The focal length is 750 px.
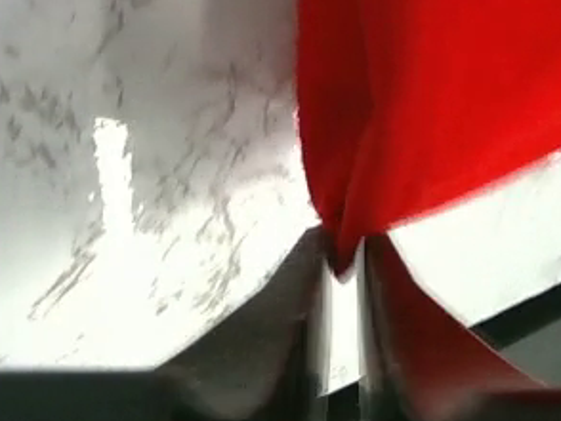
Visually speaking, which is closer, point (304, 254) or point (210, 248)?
point (304, 254)

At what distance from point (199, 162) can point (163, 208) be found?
0.01 metres

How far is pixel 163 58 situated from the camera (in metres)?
0.13

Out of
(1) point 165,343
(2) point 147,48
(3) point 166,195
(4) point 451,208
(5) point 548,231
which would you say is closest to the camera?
(1) point 165,343

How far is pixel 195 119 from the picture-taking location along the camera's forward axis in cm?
14.5

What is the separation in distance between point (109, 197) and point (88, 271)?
20mm

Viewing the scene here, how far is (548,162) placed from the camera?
226mm

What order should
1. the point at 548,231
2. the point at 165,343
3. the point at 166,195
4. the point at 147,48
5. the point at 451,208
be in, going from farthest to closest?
the point at 548,231, the point at 451,208, the point at 166,195, the point at 147,48, the point at 165,343

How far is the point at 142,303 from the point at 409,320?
0.09m

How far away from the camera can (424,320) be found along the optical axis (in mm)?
100

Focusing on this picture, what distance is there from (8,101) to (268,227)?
2.85 inches

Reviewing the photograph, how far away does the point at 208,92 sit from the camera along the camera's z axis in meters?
0.14

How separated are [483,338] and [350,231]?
0.05m

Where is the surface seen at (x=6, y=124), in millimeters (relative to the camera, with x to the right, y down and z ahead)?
(-45, -14, 126)

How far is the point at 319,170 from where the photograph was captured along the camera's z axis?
5.76 inches

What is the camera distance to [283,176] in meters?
0.17

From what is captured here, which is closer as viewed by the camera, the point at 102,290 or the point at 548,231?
the point at 102,290

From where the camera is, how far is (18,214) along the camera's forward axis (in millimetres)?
140

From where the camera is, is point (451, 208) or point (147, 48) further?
point (451, 208)

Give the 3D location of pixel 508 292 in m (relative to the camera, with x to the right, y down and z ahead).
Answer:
(0.086, 0.031, 0.277)

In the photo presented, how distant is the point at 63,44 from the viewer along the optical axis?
121 millimetres

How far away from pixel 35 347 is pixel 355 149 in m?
0.08

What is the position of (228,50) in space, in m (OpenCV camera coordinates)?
(-0.010, -0.030, 0.138)
